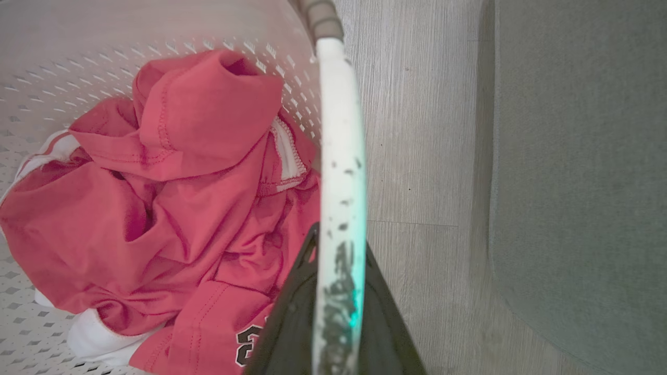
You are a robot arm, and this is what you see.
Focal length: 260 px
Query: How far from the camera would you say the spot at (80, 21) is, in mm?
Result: about 138 mm
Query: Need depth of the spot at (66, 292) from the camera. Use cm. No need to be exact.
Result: about 17 cm
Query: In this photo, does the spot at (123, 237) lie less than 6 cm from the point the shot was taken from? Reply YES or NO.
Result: NO
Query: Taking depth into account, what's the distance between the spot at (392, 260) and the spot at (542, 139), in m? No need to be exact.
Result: about 0.28 m
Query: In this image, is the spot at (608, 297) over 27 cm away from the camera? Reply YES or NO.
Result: NO
